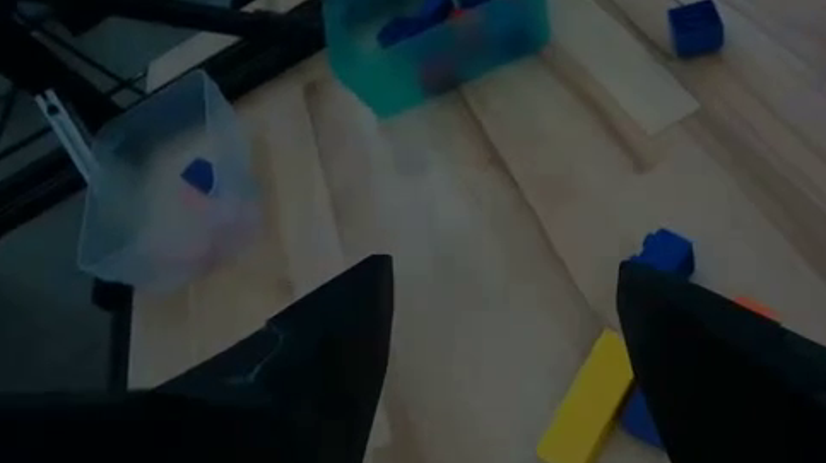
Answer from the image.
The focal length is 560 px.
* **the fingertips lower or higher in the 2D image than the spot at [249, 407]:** Higher.
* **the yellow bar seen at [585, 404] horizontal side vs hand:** Right.
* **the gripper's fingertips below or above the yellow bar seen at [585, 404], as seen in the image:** Above.
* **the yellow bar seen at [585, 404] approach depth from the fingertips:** 12.6 centimeters.
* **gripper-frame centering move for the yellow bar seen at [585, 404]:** Right: 5.3 centimeters / down: 14.6 centimeters.
